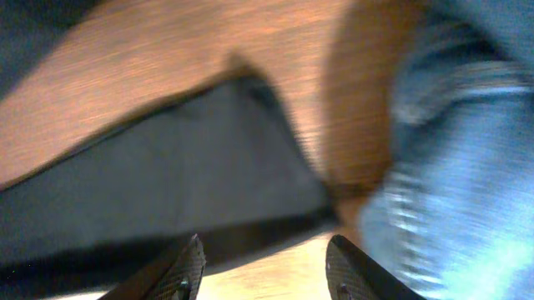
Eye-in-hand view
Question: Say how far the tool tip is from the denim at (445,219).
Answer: 86 mm

